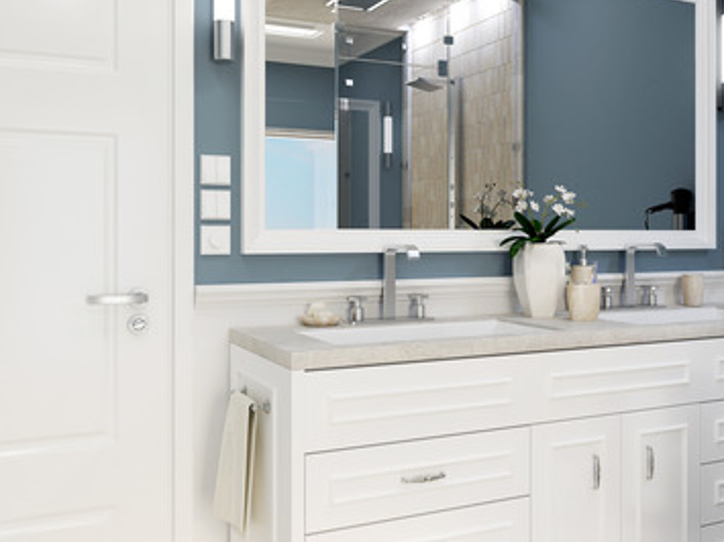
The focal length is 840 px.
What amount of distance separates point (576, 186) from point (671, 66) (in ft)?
2.27

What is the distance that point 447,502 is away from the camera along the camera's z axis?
2086 mm

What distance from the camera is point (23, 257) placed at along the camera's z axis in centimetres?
226

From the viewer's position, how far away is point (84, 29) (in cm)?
230

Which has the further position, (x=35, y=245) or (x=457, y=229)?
(x=457, y=229)

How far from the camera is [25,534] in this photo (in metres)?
2.26

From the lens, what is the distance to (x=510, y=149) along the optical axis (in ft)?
9.22

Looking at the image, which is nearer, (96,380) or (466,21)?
(96,380)

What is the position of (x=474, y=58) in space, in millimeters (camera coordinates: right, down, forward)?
(374, -704, 2739)

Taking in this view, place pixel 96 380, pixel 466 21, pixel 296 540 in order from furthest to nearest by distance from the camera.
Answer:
pixel 466 21, pixel 96 380, pixel 296 540

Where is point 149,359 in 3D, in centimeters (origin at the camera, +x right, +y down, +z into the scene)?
(-58, 24, 237)

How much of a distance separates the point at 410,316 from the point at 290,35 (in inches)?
36.5

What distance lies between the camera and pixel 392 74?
261 centimetres

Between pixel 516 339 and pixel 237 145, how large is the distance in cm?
98

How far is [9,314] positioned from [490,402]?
126 centimetres

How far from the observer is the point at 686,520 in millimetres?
2411

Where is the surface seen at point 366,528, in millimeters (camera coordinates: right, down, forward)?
(14, 615, 2014)

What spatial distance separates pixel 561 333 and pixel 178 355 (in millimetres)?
1064

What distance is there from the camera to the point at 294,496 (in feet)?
6.41

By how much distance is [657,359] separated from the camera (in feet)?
7.74

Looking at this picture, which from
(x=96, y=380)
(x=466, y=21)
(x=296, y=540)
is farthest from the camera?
(x=466, y=21)

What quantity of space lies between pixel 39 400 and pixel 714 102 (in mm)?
2635
